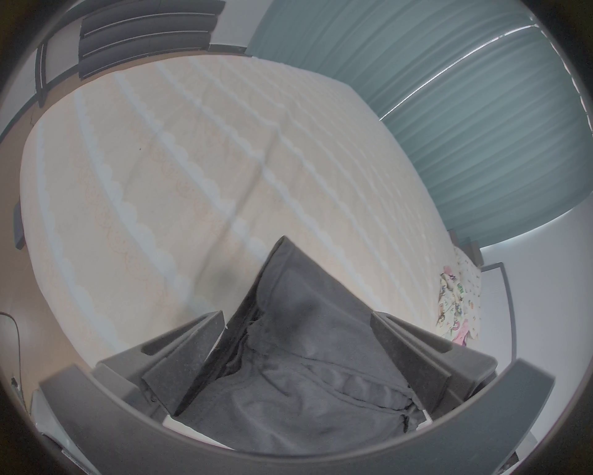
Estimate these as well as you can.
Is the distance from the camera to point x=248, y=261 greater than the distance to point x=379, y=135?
Nope

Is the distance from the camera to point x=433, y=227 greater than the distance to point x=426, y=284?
Yep

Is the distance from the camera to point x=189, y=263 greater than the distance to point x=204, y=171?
Nope

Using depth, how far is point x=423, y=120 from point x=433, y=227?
39.6 inches

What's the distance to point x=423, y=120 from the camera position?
35.8 inches

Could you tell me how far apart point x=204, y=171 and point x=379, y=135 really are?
31.1 inches

